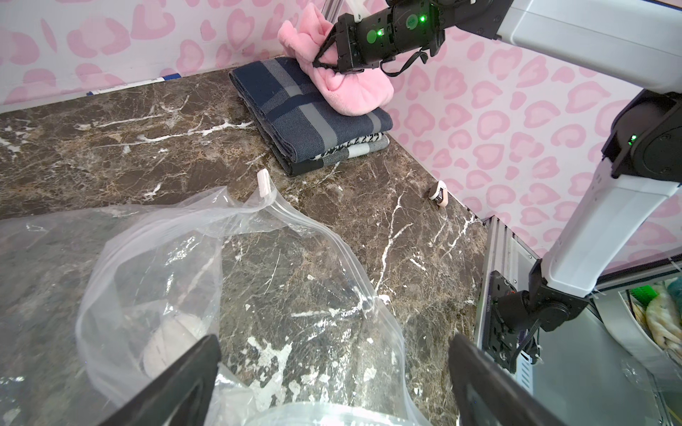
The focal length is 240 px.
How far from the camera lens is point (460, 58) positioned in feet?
1.868

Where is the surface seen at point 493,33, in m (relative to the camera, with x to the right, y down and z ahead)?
(0.183, -0.190, 0.270)

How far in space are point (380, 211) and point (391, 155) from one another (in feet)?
0.625

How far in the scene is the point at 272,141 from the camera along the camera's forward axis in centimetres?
43.2

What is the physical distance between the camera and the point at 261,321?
0.295 metres

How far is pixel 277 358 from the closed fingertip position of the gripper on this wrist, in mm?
229

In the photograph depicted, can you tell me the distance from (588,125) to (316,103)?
0.572 meters

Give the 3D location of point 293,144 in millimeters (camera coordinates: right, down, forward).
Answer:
(-65, -102, 384)

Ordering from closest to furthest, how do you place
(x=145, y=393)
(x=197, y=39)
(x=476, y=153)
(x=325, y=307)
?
(x=145, y=393), (x=325, y=307), (x=197, y=39), (x=476, y=153)

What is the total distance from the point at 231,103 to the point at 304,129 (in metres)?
0.170

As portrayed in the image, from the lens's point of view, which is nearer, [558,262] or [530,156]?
[558,262]

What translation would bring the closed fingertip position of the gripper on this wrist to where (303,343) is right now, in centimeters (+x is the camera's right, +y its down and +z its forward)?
(-3.8, 10.6, 20.8)

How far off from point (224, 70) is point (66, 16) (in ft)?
0.751

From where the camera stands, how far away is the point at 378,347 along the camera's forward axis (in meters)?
0.345

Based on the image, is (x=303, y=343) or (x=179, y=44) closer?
(x=303, y=343)

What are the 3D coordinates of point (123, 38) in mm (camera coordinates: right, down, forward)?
(-312, -243, 355)

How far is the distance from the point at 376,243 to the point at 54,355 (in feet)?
1.333

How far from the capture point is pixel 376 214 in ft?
1.575

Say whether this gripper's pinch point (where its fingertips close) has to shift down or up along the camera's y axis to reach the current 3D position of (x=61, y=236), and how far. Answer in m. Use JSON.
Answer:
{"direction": "up", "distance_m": 0.026}

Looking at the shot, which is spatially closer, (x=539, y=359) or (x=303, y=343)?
(x=303, y=343)

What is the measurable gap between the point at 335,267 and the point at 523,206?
0.578m

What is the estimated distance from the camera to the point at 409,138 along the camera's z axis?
2.378ft

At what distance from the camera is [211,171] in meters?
0.365

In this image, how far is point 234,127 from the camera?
0.430m

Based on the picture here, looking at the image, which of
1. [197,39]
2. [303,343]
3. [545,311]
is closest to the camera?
[303,343]

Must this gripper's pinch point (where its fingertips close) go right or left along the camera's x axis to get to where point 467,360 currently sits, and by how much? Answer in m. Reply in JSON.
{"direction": "right", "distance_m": 0.045}

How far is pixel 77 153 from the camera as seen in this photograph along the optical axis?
296 mm
